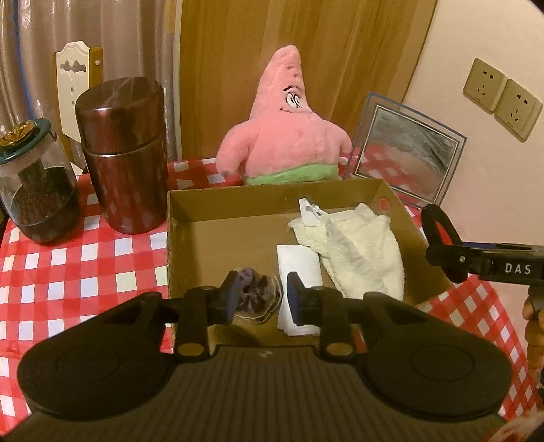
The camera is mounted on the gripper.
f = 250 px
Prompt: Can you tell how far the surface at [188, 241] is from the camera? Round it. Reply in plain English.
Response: The surface at [188, 241] has a depth from the camera of 33 centimeters.

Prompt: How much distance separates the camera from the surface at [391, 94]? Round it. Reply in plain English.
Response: The distance from the camera to the surface at [391, 94] is 48 centimeters.

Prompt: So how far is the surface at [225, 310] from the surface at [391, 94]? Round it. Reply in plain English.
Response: The segment joining the surface at [225, 310] and the surface at [391, 94] has a length of 58 centimeters.

